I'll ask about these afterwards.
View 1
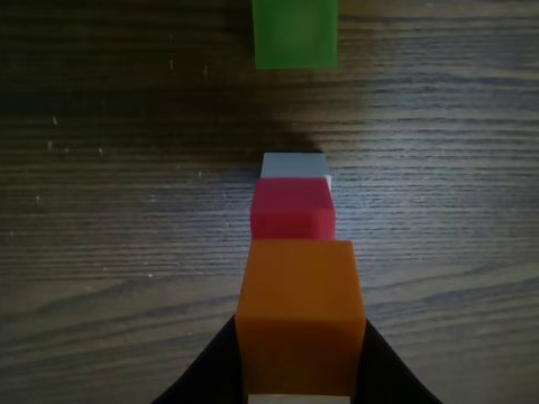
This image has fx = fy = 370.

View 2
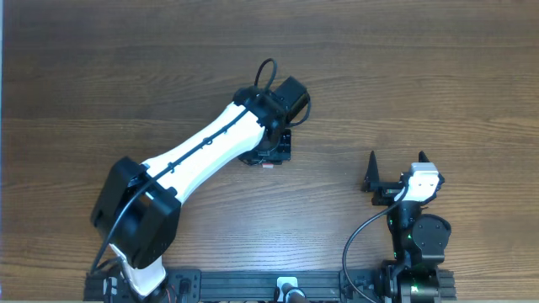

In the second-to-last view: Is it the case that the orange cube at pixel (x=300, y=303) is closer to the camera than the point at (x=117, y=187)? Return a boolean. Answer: true
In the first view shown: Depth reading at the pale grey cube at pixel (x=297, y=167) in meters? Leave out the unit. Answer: 0.137
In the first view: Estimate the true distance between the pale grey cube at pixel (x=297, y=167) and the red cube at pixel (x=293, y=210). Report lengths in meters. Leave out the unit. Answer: 0.034
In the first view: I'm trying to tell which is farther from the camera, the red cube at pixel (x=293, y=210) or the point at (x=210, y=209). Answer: point at (x=210, y=209)
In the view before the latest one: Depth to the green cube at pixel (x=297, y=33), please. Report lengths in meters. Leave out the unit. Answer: 0.110
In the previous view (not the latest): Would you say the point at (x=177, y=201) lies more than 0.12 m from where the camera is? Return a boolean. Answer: true
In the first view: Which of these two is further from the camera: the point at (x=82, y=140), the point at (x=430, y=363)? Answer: point at (x=430, y=363)
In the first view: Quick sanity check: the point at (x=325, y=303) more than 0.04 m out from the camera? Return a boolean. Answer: true
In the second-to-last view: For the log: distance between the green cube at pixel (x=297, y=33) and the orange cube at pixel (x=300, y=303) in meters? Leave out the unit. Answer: 0.080
